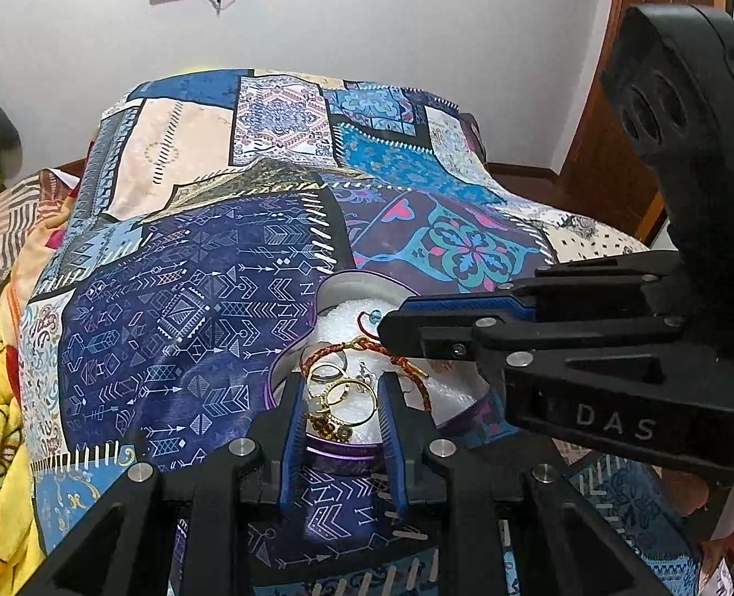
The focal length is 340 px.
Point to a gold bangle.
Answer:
[350, 403]

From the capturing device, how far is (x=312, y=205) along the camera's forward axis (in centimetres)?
24.3

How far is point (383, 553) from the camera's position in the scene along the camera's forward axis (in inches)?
4.26

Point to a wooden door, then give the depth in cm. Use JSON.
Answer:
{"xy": [607, 145], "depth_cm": 147.2}

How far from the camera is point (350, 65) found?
116.1cm

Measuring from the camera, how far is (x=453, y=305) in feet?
0.436

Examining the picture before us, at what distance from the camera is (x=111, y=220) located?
28.8cm

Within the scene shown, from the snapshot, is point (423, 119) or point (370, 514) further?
point (423, 119)

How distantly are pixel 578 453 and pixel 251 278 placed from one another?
0.736 ft

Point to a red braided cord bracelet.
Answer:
[326,350]

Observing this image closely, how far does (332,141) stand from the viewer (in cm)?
52.0

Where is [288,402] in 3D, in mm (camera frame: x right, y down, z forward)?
(-24, 32, 99)

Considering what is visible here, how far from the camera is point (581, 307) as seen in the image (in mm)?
113

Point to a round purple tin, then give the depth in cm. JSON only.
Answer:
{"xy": [343, 448], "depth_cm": 12.0}

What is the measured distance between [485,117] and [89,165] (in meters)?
1.761

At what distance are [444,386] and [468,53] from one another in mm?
1669

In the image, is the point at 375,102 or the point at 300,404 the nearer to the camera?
the point at 300,404

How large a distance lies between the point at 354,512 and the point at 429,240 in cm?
18.7

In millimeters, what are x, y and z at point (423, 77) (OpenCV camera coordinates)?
(271, -991, 1290)

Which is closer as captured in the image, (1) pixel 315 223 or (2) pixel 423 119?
(1) pixel 315 223

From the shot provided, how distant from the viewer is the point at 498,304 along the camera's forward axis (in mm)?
123
